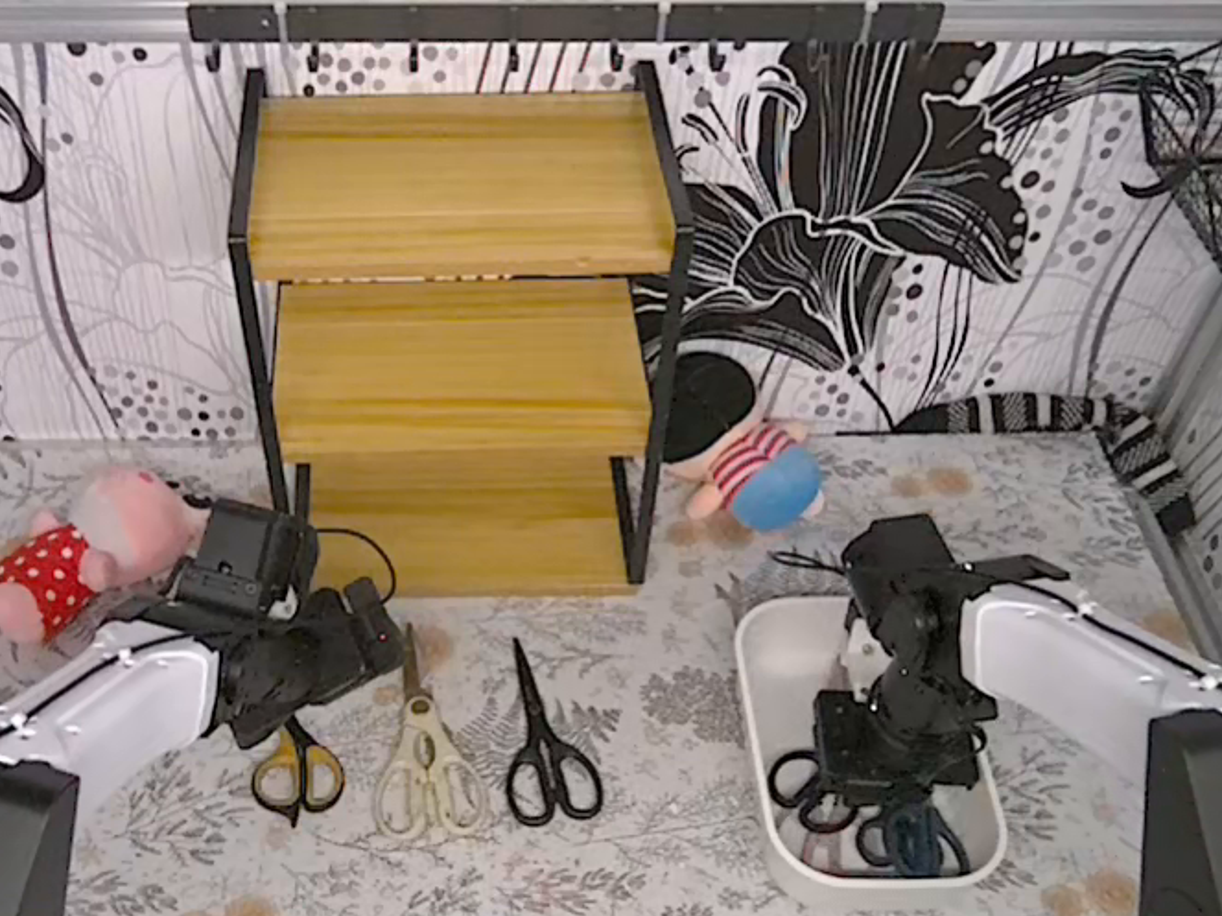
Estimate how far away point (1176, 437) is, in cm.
123.3
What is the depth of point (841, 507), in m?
1.191
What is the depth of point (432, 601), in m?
1.133
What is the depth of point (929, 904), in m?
0.950
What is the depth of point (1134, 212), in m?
1.098
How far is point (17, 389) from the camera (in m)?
1.228
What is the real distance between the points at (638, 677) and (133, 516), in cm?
42.7
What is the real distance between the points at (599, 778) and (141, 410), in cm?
55.6
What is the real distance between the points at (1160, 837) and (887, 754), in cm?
31.3
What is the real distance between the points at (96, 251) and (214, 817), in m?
0.477
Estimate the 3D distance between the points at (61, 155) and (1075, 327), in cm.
87.0
